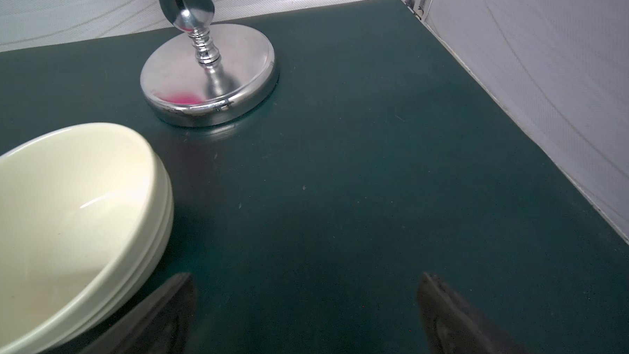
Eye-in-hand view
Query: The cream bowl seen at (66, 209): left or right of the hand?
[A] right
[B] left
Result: [B]
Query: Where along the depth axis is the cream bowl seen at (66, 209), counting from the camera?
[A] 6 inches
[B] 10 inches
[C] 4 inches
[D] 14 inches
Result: [A]
